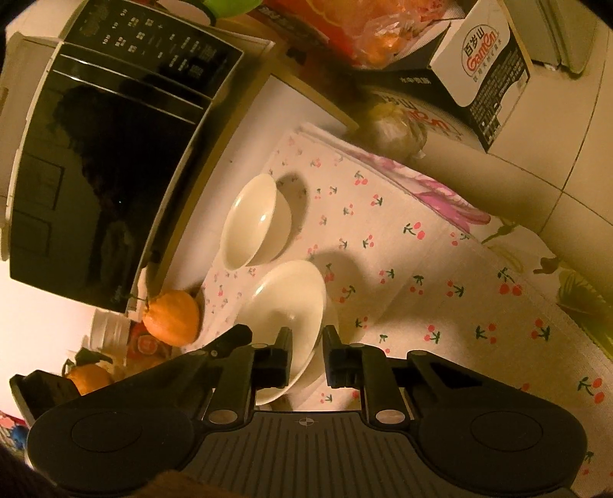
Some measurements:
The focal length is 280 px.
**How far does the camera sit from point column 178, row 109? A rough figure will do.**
Estimated at 11 in.

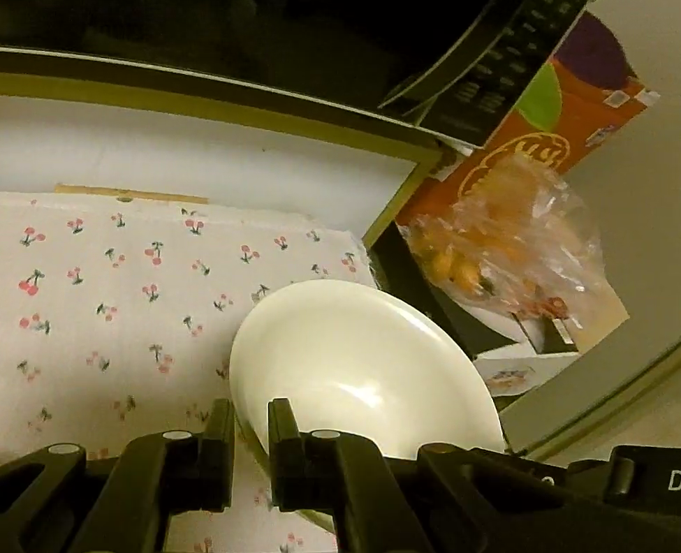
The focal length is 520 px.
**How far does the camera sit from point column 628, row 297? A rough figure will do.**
Estimated at 23 in.

